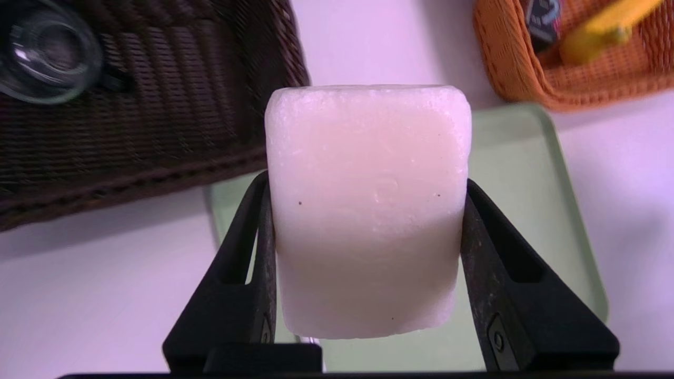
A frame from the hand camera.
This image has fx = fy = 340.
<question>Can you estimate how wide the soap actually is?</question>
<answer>It measures about 64 millimeters.</answer>
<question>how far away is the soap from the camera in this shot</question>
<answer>110 millimeters.</answer>
